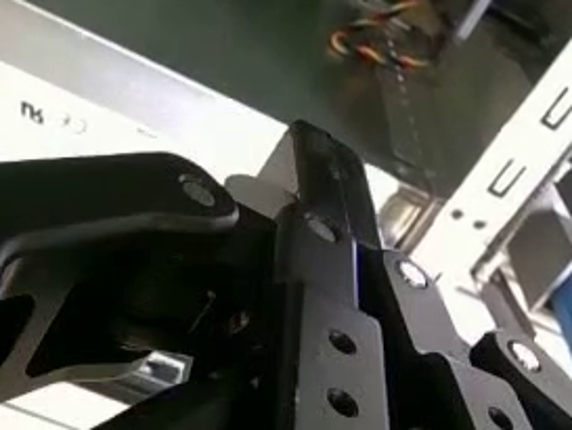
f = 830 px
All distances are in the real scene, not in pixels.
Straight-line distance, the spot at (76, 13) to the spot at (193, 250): 125mm.
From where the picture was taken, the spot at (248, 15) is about 271mm away.
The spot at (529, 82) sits 202mm from the camera.
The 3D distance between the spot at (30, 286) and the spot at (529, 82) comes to 147mm.
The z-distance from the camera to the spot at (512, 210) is 214mm.
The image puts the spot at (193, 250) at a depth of 106mm.
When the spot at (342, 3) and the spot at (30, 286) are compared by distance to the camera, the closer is the spot at (30, 286).
